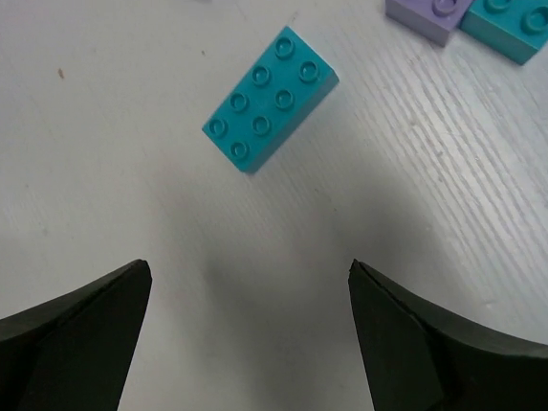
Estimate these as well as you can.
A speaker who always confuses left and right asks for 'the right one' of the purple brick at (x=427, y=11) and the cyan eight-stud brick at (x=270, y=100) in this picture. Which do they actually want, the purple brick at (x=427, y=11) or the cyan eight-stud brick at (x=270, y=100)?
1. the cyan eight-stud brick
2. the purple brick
1
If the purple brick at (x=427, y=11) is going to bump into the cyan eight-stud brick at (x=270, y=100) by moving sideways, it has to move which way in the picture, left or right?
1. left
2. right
1
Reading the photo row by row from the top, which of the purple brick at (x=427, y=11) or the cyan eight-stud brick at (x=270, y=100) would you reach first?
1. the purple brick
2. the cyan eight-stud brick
1
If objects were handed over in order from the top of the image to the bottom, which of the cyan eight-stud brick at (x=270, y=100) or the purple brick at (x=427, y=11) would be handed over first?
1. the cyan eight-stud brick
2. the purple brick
2
